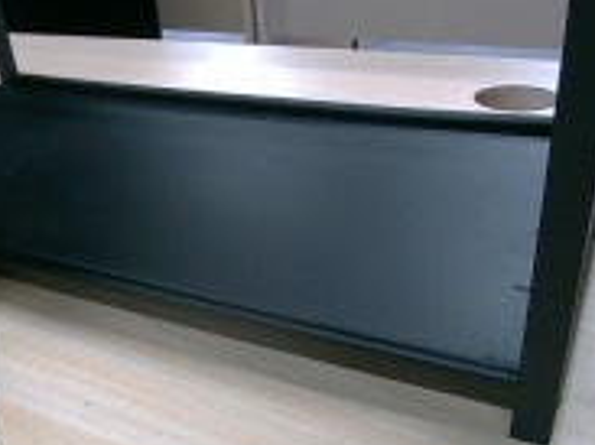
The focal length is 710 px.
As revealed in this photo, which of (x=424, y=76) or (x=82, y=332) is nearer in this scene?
(x=82, y=332)

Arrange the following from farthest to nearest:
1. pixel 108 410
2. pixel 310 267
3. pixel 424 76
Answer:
pixel 424 76 → pixel 310 267 → pixel 108 410

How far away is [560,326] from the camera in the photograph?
22.0 cm

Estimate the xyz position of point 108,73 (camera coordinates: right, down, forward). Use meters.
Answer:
(-0.181, -0.143, 0.674)

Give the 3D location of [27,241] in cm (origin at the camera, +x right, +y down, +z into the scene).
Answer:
(-13.9, 1.0, 35.6)

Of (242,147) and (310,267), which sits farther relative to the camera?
(242,147)

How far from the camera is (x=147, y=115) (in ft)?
1.729

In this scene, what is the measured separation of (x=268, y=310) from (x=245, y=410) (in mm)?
55

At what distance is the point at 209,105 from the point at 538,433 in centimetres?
37.4

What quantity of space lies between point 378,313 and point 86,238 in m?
0.161

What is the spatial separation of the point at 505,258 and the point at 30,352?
0.695ft

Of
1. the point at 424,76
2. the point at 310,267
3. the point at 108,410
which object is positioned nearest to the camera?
the point at 108,410

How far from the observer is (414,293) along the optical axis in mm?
301

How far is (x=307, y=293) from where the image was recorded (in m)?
0.305

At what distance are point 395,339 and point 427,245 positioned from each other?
3.11 inches

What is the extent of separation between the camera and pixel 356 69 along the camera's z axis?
634 millimetres

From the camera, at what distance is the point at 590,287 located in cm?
31.3

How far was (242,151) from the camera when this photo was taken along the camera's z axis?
0.456 meters

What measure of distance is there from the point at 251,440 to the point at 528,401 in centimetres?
9.1

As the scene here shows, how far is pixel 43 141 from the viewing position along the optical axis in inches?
19.35

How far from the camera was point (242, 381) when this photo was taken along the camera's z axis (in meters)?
0.265

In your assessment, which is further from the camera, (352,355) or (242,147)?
(242,147)

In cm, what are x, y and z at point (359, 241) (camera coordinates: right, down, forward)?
(2.9, 1.0, 34.3)
